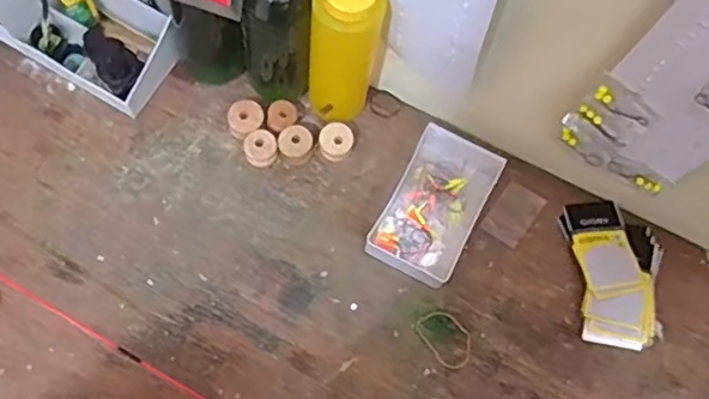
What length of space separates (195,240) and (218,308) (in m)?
0.070

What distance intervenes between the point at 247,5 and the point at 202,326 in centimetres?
28.9

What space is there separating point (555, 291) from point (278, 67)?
0.342 m

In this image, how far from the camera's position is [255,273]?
64.3cm

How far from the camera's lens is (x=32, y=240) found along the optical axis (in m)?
0.637

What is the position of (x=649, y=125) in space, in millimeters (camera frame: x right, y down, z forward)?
(218, -55, 523)

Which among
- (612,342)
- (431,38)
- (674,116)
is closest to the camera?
(674,116)

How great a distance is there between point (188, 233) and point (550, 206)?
356 mm

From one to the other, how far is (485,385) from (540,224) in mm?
167

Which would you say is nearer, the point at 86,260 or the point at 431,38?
the point at 431,38

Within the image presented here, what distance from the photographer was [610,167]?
0.596 metres

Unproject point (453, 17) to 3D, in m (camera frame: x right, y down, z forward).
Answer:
(0.073, -0.135, 0.519)

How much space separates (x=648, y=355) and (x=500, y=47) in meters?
0.321

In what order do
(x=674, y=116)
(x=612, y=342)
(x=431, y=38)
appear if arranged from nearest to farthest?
(x=674, y=116)
(x=431, y=38)
(x=612, y=342)

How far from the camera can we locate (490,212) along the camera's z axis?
681 millimetres

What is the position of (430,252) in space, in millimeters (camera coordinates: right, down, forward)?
(72, 51, 656)

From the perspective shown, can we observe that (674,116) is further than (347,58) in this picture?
No

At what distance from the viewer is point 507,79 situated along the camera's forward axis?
0.600 metres

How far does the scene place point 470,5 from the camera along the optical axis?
49.2cm

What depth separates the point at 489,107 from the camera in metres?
0.642

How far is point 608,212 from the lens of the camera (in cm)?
68.2

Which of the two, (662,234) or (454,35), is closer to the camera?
(454,35)

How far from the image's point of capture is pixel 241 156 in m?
0.677
